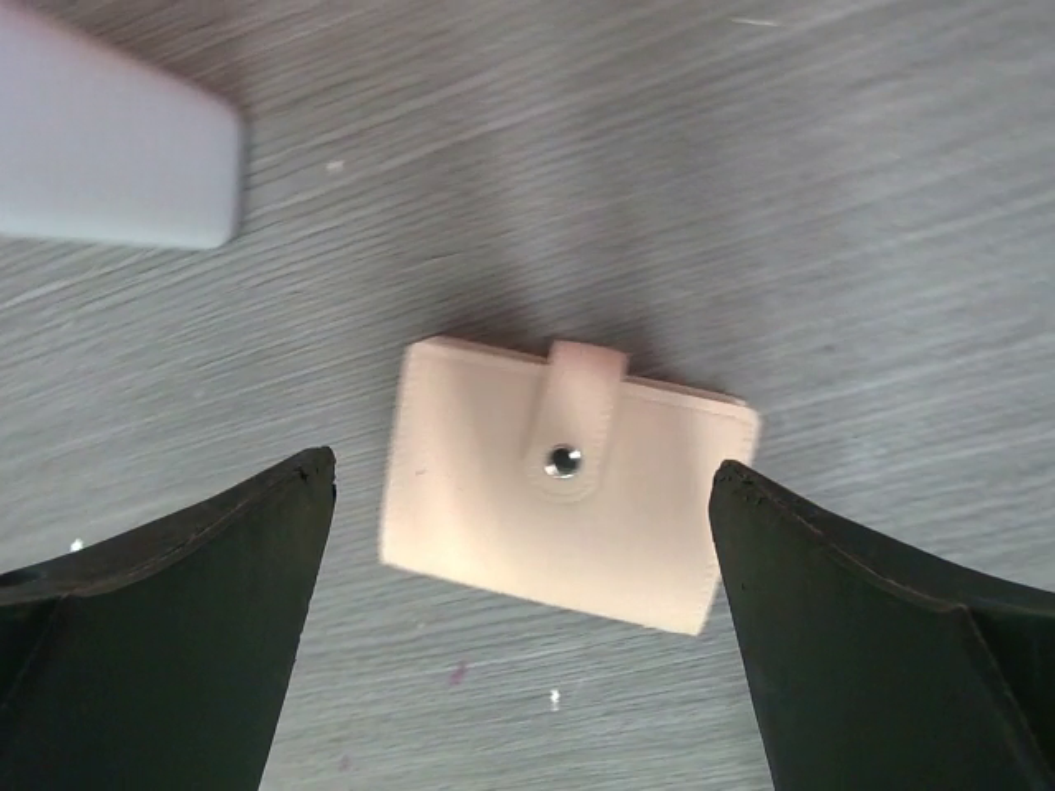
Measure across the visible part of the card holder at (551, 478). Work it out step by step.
Physical size: about 8.1 cm
Opposite edges: (536, 600), (592, 346)
Apparent size = sqrt((592 - 536)^2 + (600 - 346)^2) = 260 px
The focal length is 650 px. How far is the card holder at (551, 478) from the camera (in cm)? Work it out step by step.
Depth = focal length * physical size / apparent size = 650 * 8.1 / 260 = 20.2 cm
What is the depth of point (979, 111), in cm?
17.7
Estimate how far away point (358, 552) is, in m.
0.225
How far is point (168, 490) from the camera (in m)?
0.230
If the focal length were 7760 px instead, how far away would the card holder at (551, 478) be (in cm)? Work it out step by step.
Depth = focal length * physical size / apparent size = 7760 * 8.1 / 260 = 241.8 cm
